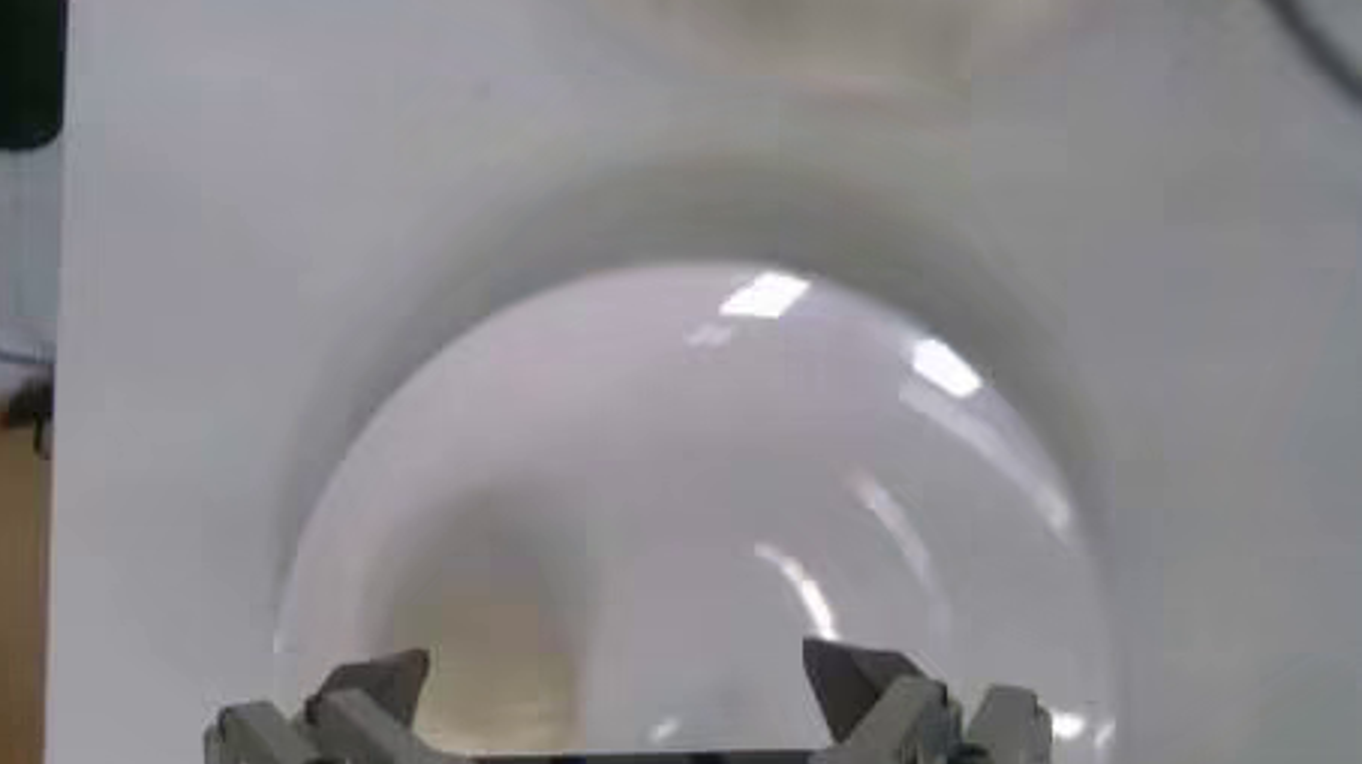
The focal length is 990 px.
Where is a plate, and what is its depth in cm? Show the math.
Position in the image: (693, 485)
Edge pixels: (338, 473), (1092, 575)
Size in the image = √((1092 − 338)² + (575 − 473)²) = 761 px
True size ≈ 29.0 cm
Distance = focal length × true size / size in the image = 990 × 29.0 / 761 = 37.7 cm
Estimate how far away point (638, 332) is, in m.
0.38
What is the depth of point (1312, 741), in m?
0.41
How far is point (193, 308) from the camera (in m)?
0.38
